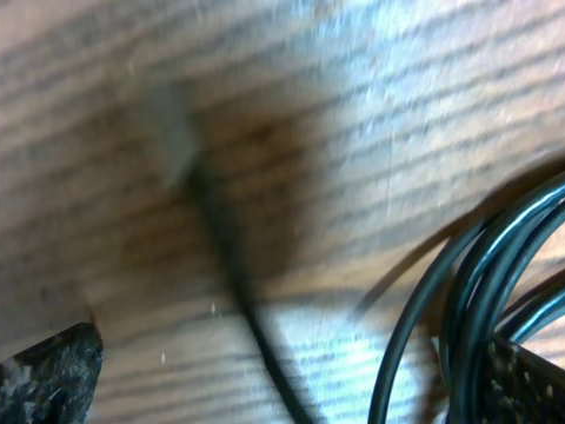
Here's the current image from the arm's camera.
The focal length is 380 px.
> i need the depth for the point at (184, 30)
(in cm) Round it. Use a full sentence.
The estimated depth of the point at (184, 30) from the camera is 8cm.
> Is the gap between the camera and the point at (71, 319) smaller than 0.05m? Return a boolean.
false
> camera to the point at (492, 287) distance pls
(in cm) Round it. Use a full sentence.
The camera is separated from the point at (492, 287) by 9cm.
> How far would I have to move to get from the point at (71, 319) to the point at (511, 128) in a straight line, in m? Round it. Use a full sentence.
The point at (511, 128) lies at a distance from the point at (71, 319) of about 0.12m.
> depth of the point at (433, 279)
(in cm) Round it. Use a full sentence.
The estimated depth of the point at (433, 279) from the camera is 10cm.
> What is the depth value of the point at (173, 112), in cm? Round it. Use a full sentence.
From the viewpoint of this photo, the point at (173, 112) is 8cm away.
